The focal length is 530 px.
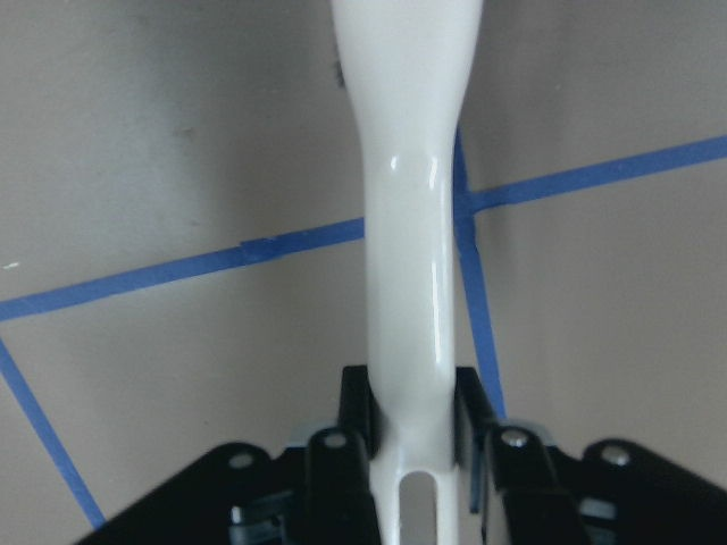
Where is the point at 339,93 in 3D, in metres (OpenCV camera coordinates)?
(-0.014, -0.074, 0.220)

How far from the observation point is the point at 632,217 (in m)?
0.243

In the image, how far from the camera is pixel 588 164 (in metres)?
0.233

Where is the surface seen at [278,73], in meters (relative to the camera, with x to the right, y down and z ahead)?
(-0.038, -0.081, 0.217)

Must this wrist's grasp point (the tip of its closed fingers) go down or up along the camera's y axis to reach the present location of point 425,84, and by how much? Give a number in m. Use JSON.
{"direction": "up", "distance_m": 0.085}

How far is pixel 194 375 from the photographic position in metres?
0.274

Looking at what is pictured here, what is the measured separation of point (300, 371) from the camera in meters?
0.274

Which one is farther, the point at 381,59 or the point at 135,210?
the point at 135,210

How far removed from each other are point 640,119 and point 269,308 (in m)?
0.187

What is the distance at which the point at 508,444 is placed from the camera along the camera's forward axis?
11.1 cm

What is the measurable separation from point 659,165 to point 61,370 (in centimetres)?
30.4

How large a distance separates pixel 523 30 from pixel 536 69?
0.017 metres

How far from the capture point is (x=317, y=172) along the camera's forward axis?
0.765 ft

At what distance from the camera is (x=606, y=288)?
257 mm

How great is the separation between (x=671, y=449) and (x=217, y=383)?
0.828 feet

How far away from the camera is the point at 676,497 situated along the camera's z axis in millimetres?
93

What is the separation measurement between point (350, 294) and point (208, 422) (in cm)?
10.8

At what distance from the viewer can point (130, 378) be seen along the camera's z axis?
0.898 feet

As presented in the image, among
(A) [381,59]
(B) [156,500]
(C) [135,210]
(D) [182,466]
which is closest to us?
(B) [156,500]

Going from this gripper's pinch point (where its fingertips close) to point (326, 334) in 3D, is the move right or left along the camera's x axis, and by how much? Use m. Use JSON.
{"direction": "left", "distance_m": 0.034}

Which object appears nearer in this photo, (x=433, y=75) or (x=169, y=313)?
(x=433, y=75)

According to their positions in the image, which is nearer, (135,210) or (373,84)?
(373,84)

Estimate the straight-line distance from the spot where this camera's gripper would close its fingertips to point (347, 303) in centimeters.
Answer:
10.5

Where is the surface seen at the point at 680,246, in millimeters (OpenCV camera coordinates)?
(145, -11, 249)

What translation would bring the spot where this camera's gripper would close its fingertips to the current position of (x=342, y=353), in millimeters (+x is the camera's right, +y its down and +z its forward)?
(-27, 3, 111)

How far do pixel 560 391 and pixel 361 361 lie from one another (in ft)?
0.349

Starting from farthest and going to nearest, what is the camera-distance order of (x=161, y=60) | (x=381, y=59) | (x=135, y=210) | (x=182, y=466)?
(x=182, y=466) → (x=135, y=210) → (x=161, y=60) → (x=381, y=59)
